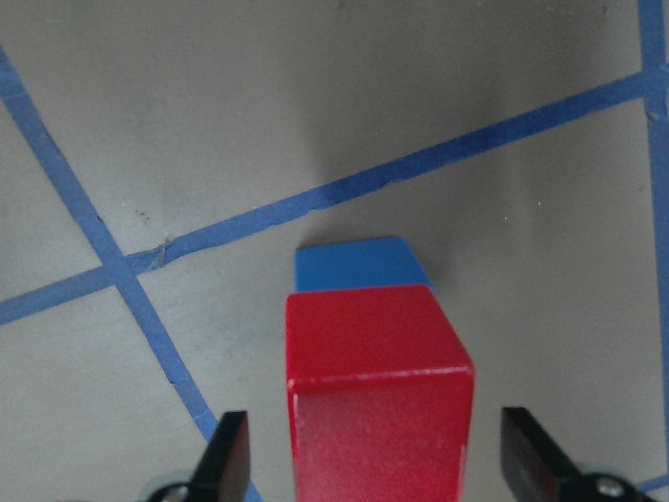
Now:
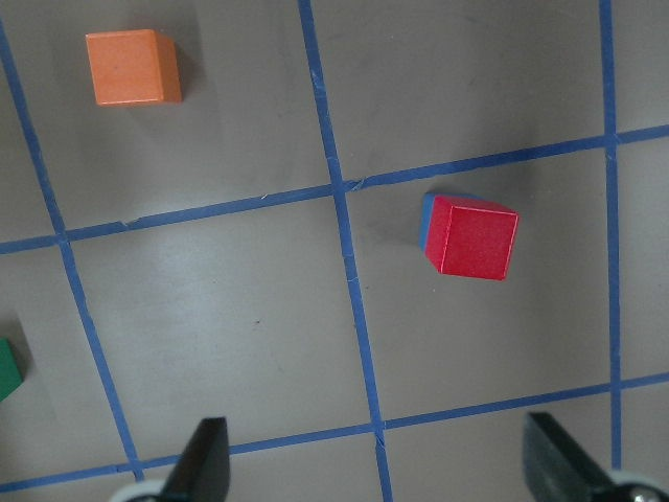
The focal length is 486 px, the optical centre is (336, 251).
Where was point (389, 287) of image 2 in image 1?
[271, 413]
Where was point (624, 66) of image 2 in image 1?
out of view
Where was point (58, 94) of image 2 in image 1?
out of view
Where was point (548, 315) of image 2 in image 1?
[559, 402]
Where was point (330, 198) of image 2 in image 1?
[112, 290]
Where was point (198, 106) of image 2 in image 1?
out of view
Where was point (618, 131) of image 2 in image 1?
[668, 58]
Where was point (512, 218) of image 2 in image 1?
[458, 374]
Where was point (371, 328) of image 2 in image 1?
[259, 478]
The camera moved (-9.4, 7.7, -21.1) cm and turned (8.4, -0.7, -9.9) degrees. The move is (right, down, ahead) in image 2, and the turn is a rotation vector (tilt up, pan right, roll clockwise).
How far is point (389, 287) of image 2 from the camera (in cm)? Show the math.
Same point in image 1: (271, 413)
Lens distortion: small
Without the rotation = (271, 413) rotated by (-8.4, 0.7, 9.9) degrees = (238, 482)
Disparity in y = 482 - 287 = 195 px
Pixels from centre = 482 - 251 = 231 px
Depth = (focal length * move down - pixels from centre * move ahead) / disparity = (486 * 7.7 - 231 * (-21.1)) / 195 = (3742.2 - (-4874.1)) / 195 = 8616.3 / 195 = 44.2 cm
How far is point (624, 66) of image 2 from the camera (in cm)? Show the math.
Same point in image 1: out of view, so can't triangulate
Estimated depth ≈ 39.8 cm
